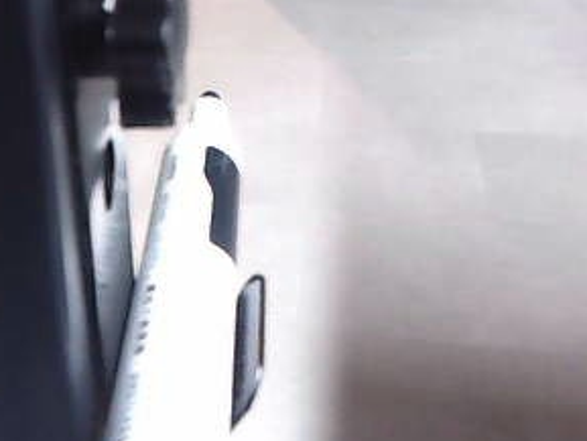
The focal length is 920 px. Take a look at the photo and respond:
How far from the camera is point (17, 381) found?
0.11 m

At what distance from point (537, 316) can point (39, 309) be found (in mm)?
1395

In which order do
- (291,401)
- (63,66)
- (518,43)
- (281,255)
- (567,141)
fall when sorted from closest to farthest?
(63,66), (291,401), (281,255), (567,141), (518,43)

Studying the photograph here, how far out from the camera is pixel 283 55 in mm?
2092

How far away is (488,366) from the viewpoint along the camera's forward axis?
1347mm

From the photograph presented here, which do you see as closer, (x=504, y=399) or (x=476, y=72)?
(x=504, y=399)

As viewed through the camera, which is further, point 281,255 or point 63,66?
point 281,255

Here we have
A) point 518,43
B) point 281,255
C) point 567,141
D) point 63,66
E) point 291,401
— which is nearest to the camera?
point 63,66

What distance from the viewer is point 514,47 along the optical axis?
2176 mm

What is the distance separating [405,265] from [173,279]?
139.7 centimetres

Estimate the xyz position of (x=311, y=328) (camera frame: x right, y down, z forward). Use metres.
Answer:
(0.026, 0.158, 1.388)

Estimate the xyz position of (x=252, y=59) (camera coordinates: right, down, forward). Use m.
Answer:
(-0.091, -0.363, 2.066)

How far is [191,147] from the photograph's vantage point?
0.16m

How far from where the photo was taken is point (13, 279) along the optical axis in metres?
0.10

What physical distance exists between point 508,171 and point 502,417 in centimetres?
60.1

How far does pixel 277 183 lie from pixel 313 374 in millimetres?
461

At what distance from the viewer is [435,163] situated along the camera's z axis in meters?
1.76

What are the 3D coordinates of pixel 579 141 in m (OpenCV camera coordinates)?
(0.554, -0.157, 1.851)

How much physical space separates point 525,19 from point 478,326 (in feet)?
3.76

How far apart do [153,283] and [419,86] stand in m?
1.92

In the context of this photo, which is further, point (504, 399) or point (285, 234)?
point (285, 234)

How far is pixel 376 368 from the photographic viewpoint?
133.2 cm

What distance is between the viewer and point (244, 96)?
1.93m
